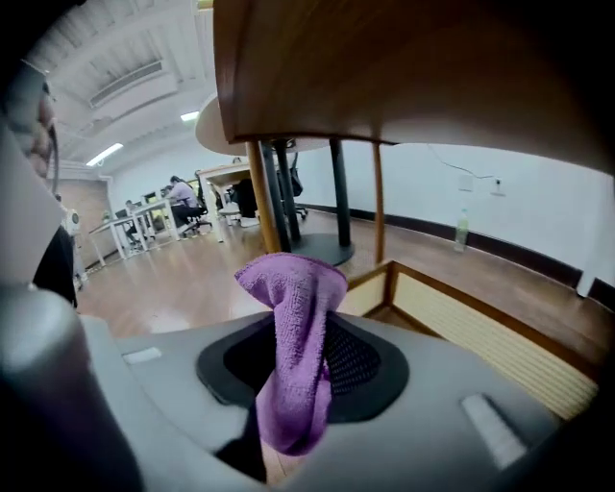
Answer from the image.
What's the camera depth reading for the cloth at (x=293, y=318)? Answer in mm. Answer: Roughly 92 mm.
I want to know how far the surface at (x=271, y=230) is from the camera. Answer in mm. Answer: Roughly 184 mm.
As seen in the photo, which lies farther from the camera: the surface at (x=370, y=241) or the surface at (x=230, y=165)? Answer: The surface at (x=230, y=165).
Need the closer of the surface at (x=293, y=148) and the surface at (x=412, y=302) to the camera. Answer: The surface at (x=412, y=302).
